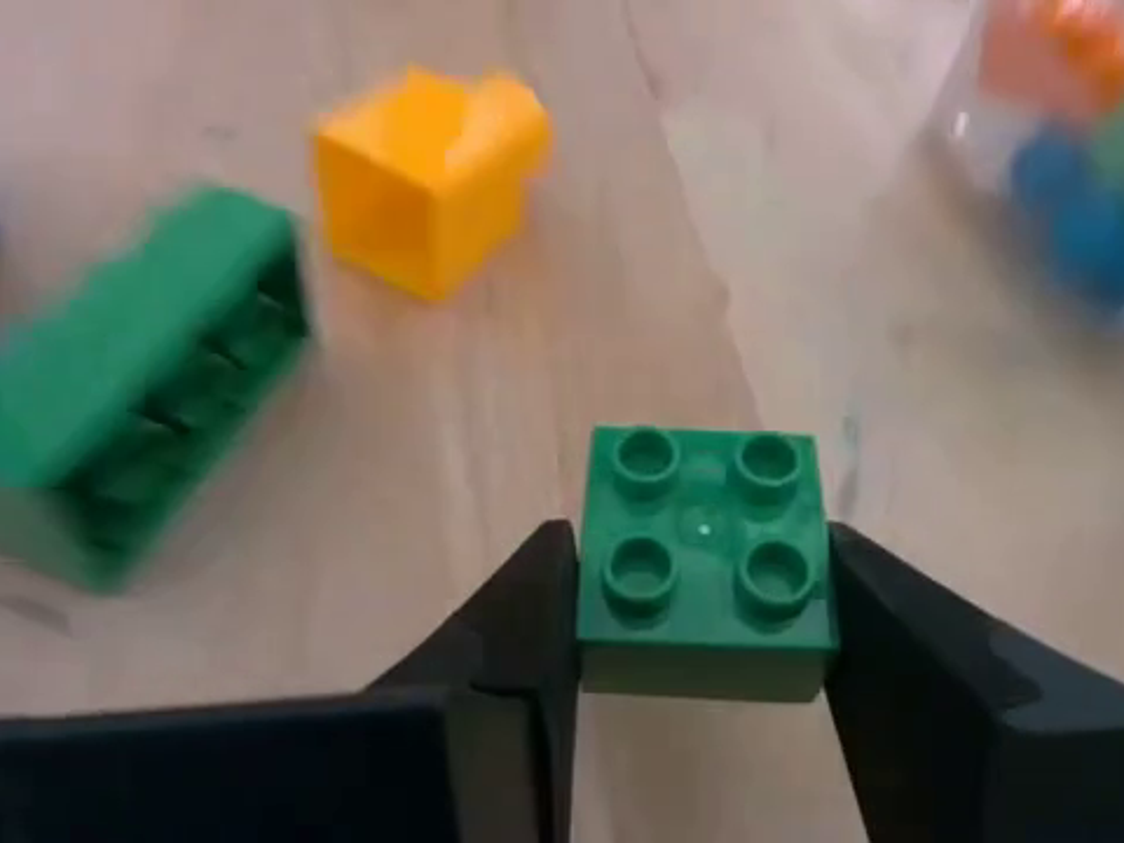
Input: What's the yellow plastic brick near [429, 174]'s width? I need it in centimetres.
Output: 4.7cm
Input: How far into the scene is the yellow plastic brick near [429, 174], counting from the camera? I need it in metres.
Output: 0.147m
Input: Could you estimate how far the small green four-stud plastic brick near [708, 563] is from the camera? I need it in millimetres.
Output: 93mm
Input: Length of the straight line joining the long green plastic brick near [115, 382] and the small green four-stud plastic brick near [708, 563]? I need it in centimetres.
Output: 8.5cm
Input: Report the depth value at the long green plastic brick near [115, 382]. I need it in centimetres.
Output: 10.4cm
